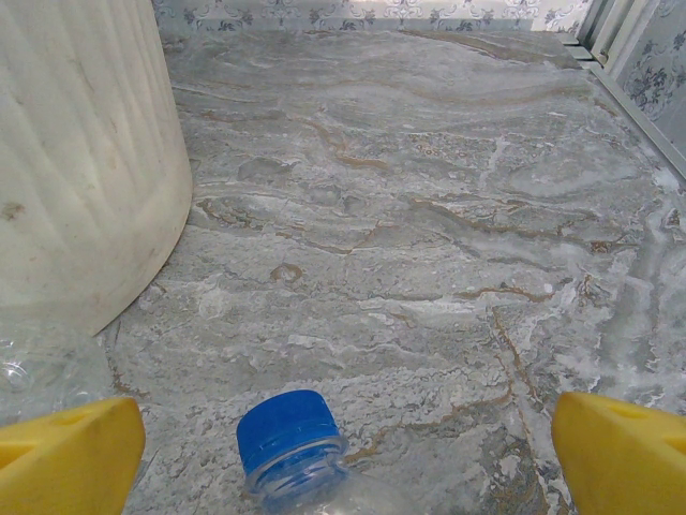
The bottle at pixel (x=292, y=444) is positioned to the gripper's left.
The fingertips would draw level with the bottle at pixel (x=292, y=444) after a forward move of 0.015 metres.
